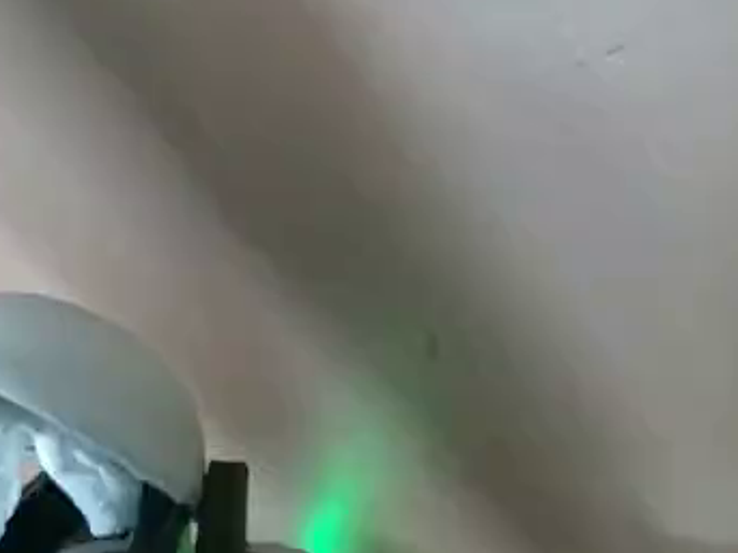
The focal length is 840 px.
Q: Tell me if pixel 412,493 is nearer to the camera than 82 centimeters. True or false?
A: True
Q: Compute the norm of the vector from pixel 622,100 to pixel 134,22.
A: Measured point to point, pixel 622,100 and pixel 134,22 are 191 millimeters apart.
